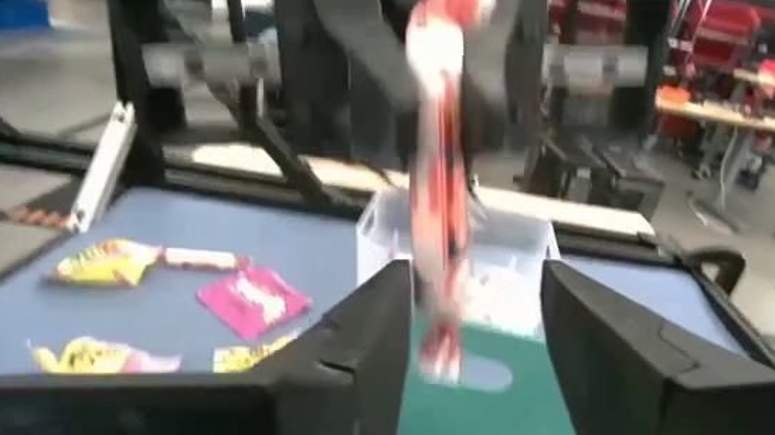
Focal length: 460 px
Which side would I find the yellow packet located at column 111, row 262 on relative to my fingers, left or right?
I'm going with left.
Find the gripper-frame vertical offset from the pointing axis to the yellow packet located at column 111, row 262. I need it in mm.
You'd move 142 mm down.
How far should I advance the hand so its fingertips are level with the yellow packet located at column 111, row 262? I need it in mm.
266 mm from the fingertips.
